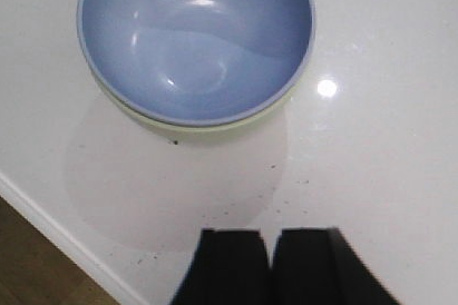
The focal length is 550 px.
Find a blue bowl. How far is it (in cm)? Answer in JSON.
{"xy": [195, 12], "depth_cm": 37.1}
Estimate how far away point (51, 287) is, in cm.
100.7
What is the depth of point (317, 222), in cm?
33.6
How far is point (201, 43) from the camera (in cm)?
36.8
